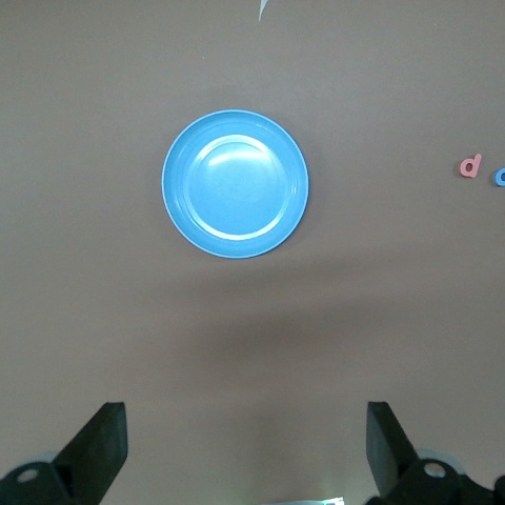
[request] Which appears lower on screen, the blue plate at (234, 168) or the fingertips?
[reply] In the camera image, the fingertips appear lower than the blue plate at (234, 168).
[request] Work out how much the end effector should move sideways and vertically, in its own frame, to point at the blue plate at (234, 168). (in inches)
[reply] Shift 1.8 in to the left and 5.8 in up.
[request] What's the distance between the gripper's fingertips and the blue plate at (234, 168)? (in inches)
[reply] Looks like 17.4 in.
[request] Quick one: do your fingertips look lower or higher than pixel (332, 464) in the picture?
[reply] The fingertips are higher in the picture.
